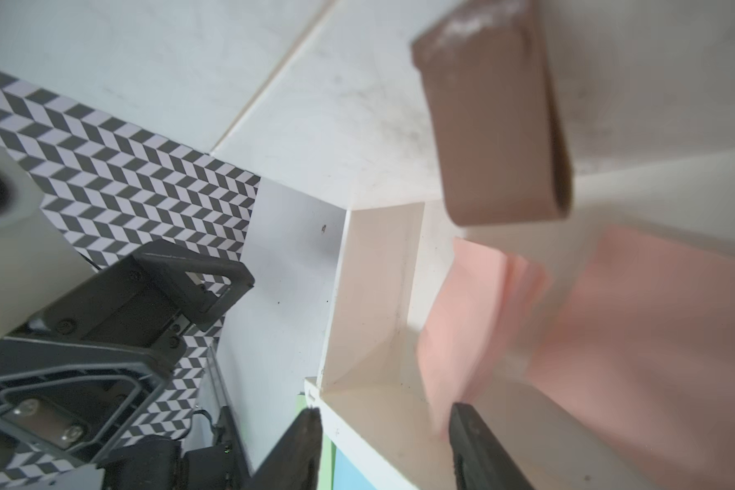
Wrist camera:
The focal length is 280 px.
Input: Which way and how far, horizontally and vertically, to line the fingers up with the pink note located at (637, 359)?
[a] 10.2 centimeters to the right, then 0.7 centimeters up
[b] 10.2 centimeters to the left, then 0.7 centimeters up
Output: [a] 10.2 centimeters to the right, then 0.7 centimeters up
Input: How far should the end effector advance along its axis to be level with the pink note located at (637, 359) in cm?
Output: 1.8 centimeters
